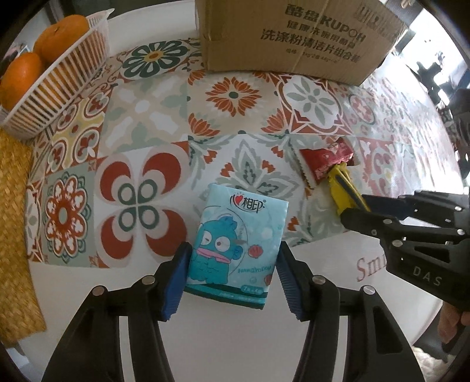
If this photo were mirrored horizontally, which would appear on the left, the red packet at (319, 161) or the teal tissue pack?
the red packet

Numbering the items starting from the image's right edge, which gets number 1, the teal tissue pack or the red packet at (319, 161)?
the red packet

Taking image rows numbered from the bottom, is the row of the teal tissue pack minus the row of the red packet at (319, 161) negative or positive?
negative

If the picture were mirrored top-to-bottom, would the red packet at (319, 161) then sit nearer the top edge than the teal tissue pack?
no

